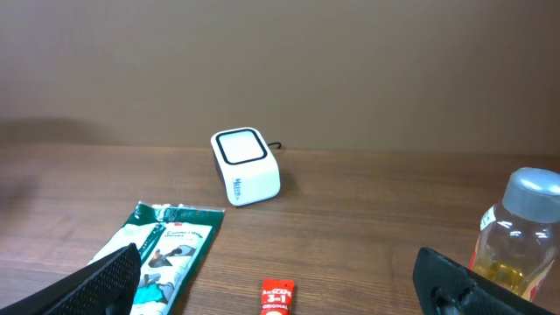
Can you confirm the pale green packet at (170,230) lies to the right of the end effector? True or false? false
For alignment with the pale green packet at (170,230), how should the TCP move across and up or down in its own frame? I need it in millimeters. left: 147 / down: 179
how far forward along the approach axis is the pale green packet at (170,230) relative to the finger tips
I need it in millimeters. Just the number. 235
